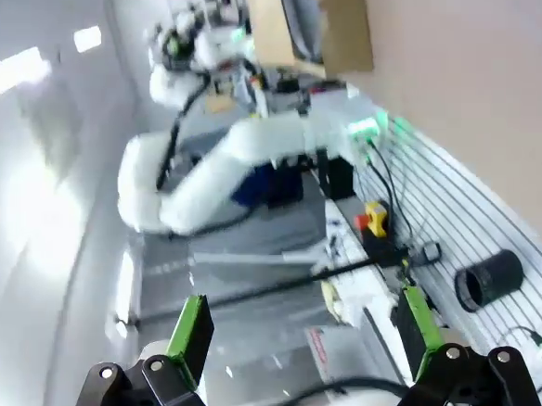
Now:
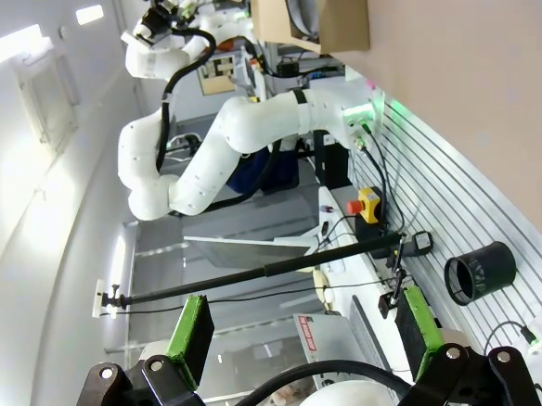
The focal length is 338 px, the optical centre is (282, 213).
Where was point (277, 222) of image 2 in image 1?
[283, 237]
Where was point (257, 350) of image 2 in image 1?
[266, 362]
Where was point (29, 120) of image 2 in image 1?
[33, 145]
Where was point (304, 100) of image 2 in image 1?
[309, 119]
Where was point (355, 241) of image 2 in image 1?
[364, 253]
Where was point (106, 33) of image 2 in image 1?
[104, 58]
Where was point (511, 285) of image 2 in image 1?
[519, 290]
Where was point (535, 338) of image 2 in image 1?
out of view
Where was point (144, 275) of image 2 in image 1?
[152, 295]
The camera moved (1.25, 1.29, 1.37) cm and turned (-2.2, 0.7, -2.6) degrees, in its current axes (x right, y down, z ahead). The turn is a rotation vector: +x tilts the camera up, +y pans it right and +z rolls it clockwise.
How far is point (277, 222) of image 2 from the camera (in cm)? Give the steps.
In image 1: (283, 237)
Lens distortion: small
Without the rotation = (283, 237) rotated by (2.2, -0.7, 2.6) degrees = (278, 224)
Shift in y = 224 - 222 = 2 px, too small to triangulate
Depth ≈ 411.0 cm
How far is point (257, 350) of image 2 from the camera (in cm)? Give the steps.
In image 1: (266, 362)
Lens distortion: too large to triangulate
Depth ≈ 271.7 cm
